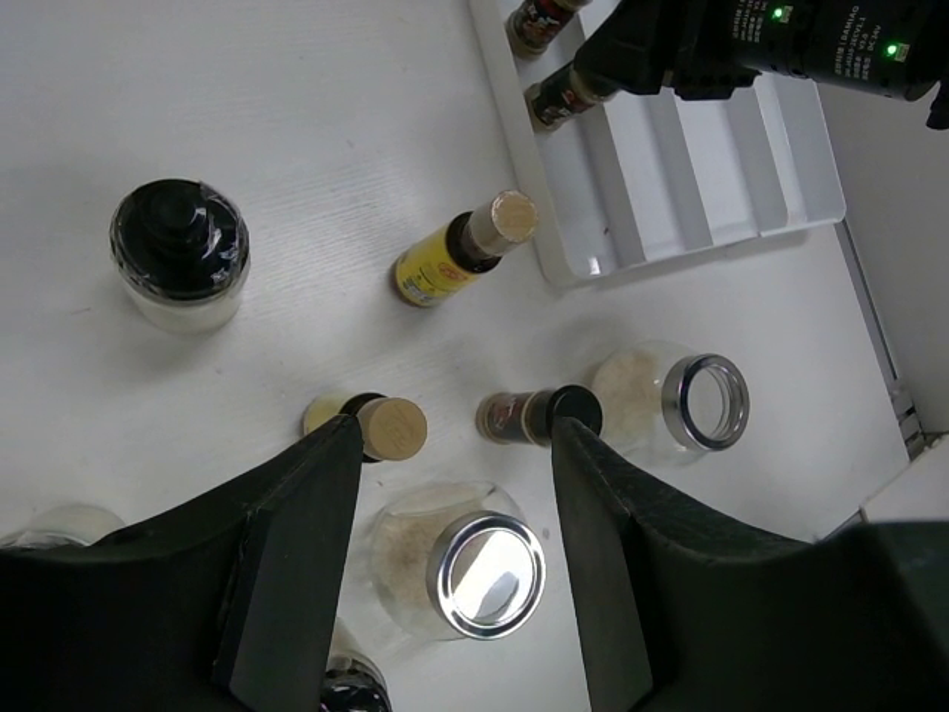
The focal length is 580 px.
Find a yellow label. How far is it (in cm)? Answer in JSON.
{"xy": [430, 275], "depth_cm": 36.0}
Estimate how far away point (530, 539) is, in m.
0.332
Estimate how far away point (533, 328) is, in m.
0.466
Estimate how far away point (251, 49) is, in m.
0.390
